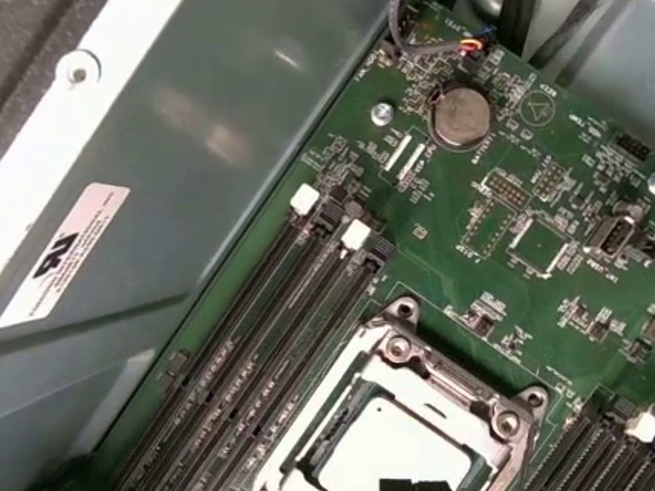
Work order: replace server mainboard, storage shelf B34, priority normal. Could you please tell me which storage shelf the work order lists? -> The work order lists storage shelf B34.
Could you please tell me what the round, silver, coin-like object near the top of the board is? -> It is a coin cell battery.
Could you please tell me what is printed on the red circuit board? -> The circuit board is green, not red.
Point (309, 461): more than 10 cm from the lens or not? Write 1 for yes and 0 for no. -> 1
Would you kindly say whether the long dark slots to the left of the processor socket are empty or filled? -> The slots that can be seen there look empty, with no memory modules standing in them.
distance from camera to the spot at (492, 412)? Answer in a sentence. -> It's 20.8 cm away.
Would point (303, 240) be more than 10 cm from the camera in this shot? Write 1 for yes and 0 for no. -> 1
